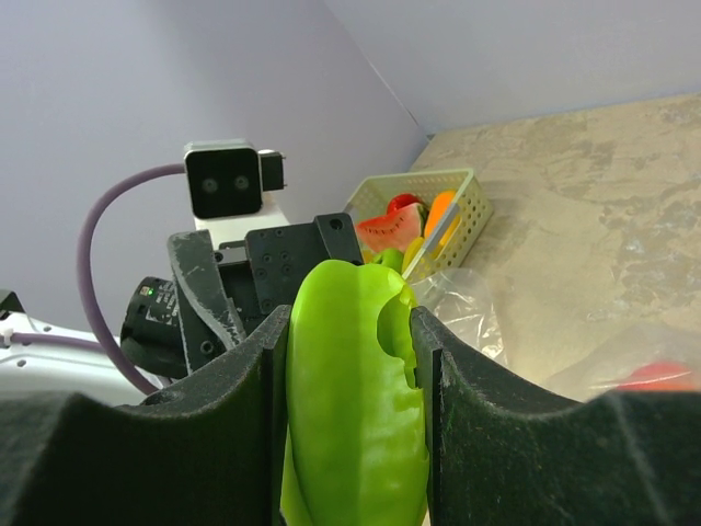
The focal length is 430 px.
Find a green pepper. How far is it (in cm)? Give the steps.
Pixel: (356, 454)
Endpoints: (287, 392), (421, 392)
Size in pixels = 421 - 287 = 134 px
Real size ~ 3.6 cm
Distance from the camera = focal length * real size / size in pixels = 430 * 3.6 / 134 = 11.6 cm
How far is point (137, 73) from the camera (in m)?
0.69
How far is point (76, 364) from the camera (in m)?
0.33
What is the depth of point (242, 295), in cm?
23.2
